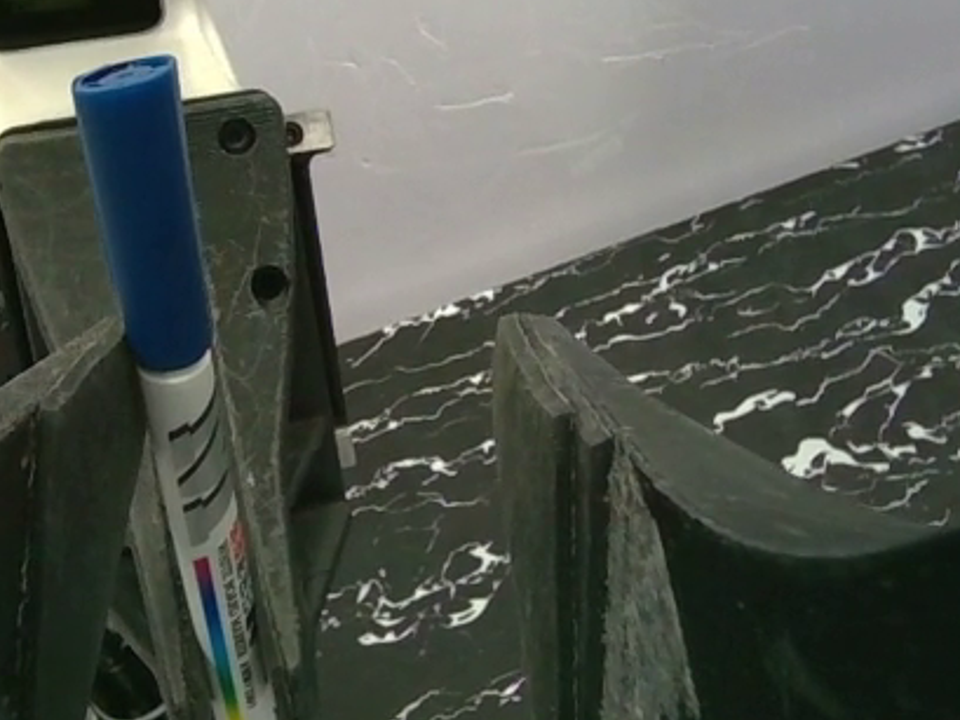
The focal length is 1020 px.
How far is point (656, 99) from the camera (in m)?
0.79
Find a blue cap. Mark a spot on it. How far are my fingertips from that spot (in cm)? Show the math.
Where the fingertips would meet: pixel (320, 334), depth ≈ 14.9 cm
Blue cap: pixel (123, 94), depth ≈ 12.1 cm
Forward = object depth - fingertip depth = 12.1 - 14.9 = -2.8 cm
Right of the fingertips ≈ -2.2 cm
Down from the fingertips ≈ -3.2 cm
Distance = √(forward² + right² + down²) = √((-2.8)² + (-2.2)² + (-3.2)²) = 4.8 cm
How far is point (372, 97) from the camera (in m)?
0.76
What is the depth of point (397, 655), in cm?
57.2
